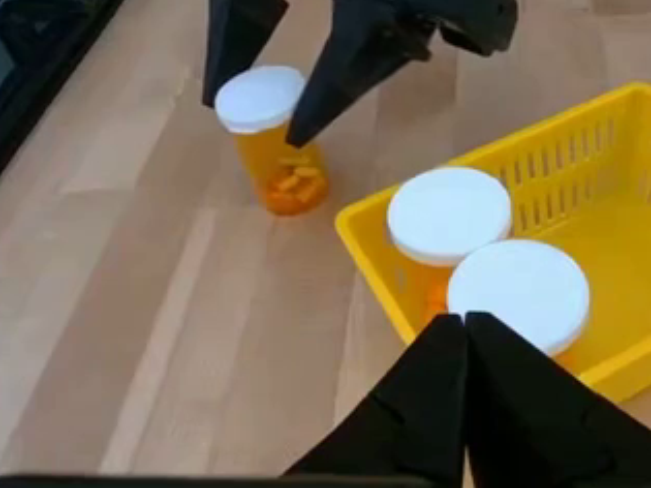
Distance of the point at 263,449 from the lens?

26cm

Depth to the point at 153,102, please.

46cm

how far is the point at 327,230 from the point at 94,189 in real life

15cm

